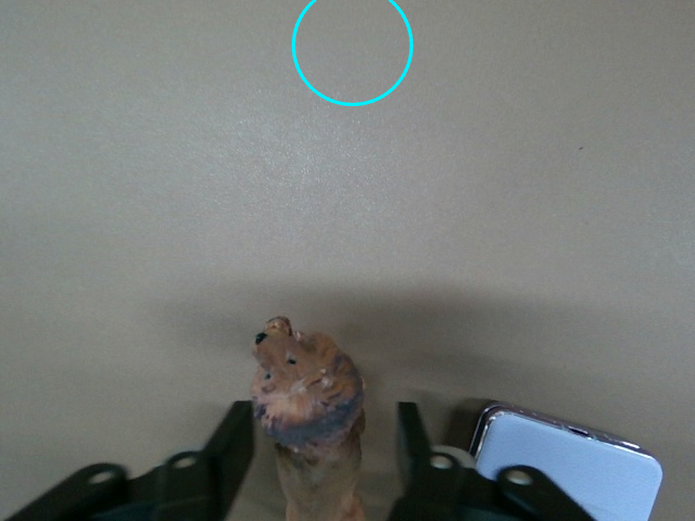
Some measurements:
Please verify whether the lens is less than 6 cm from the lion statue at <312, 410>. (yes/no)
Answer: no
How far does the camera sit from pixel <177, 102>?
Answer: 18.1 cm
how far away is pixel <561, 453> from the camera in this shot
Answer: 17.7 cm
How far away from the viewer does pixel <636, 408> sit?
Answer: 18.6 cm
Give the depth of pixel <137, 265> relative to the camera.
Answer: 18.6 cm
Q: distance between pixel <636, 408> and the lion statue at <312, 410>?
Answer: 15.7 cm
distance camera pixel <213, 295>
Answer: 18.6 cm
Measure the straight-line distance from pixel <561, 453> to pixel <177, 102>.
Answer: 22.3 cm
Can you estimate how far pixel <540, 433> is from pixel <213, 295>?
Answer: 15.3 cm
